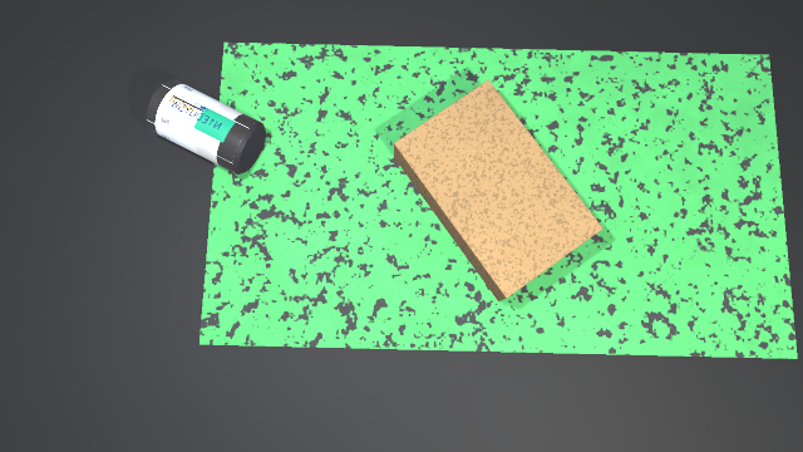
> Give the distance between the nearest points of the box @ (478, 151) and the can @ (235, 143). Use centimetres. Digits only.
15.1
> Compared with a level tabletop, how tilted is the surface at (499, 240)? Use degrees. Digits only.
0
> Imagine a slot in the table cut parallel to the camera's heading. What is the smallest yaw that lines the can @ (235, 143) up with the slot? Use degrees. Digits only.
64
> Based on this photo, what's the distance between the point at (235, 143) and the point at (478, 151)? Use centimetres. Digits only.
26.9
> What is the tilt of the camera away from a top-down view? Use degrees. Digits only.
11
